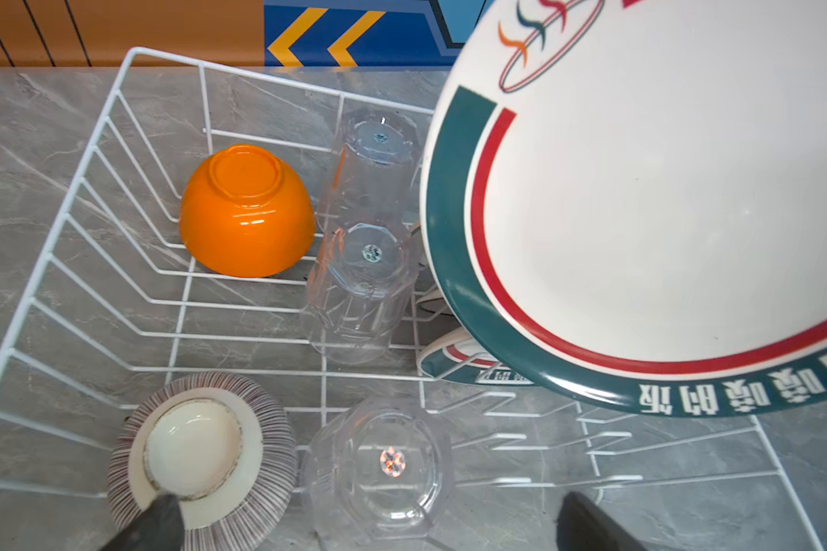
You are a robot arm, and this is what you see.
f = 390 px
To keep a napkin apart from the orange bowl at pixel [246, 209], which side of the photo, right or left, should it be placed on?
Right.
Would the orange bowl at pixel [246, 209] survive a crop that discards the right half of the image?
Yes.
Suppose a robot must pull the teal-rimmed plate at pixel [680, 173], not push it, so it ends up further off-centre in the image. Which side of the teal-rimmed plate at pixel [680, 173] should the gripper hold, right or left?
Right.
